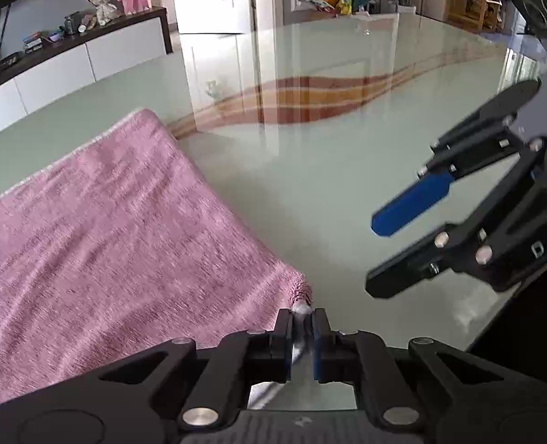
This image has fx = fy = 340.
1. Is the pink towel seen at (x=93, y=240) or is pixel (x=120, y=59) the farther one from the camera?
Pixel (x=120, y=59) sits farther back.
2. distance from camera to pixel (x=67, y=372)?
Close to 17.0 centimeters.
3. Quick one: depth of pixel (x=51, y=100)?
The camera is 130.2 centimeters from pixel (x=51, y=100).
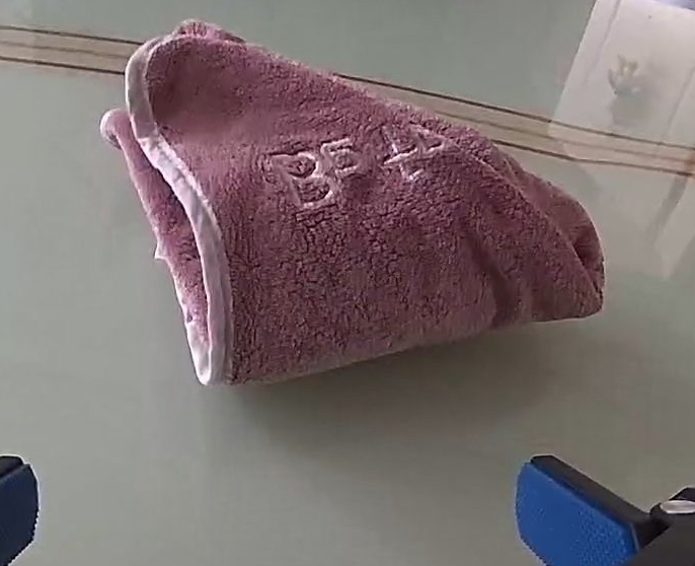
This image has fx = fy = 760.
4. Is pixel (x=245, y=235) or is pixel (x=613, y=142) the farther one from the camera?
Pixel (x=613, y=142) sits farther back.
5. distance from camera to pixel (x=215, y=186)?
Close to 26.0 centimeters.
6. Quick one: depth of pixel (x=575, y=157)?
The camera is 44.3 centimeters from pixel (x=575, y=157).
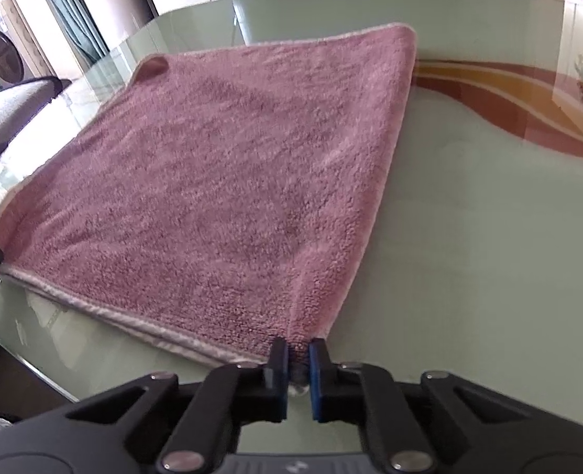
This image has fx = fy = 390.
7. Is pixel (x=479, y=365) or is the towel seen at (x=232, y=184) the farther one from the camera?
The towel seen at (x=232, y=184) sits farther back.
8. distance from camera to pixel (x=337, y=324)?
Close to 18.0 centimeters.
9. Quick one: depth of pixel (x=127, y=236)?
The camera is 24.4 centimeters from pixel (x=127, y=236).
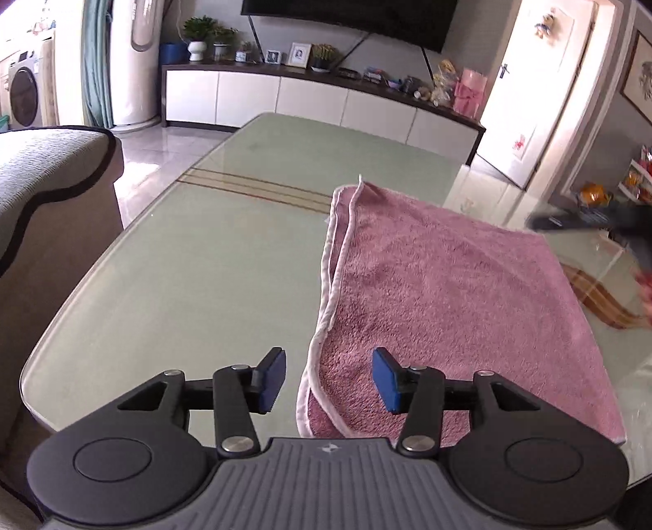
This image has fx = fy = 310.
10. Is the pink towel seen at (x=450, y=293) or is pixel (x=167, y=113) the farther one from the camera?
Pixel (x=167, y=113) sits farther back.
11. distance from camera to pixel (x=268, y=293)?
Close to 27.3 centimeters.
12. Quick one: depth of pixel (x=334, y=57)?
The camera is 159.1 centimeters from pixel (x=334, y=57).
